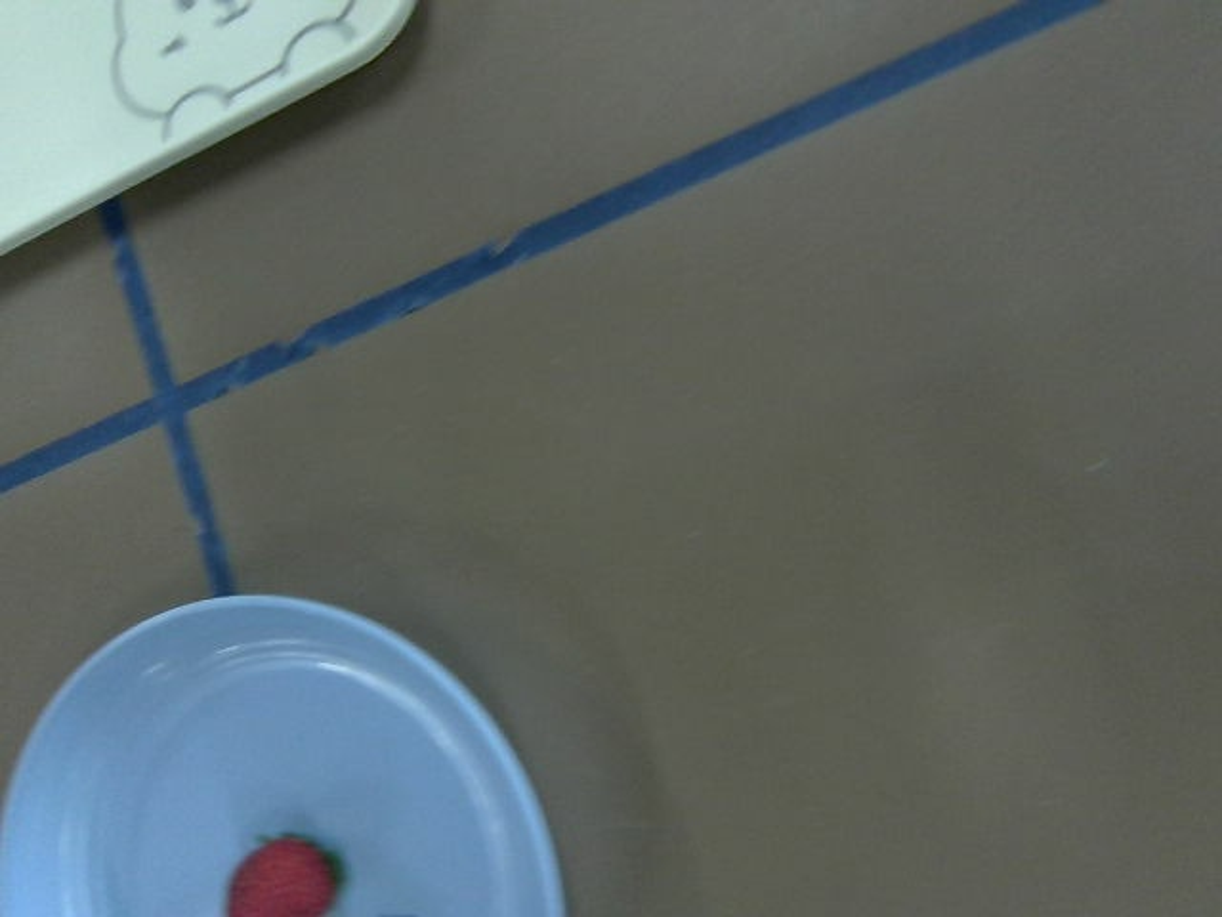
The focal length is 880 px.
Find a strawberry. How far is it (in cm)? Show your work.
Pixel: (291, 877)
Edge pixels: (233, 875), (342, 875)
Size in the image = 342 - 233 = 109 px
Real size ≈ 4.0 cm
Distance = focal length × real size / size in the image = 880 × 4.0 / 109 = 32.3 cm
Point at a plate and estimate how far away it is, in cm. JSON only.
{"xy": [243, 717], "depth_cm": 31.3}
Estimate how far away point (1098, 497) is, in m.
0.258
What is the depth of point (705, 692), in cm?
28.3
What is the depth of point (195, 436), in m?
0.324
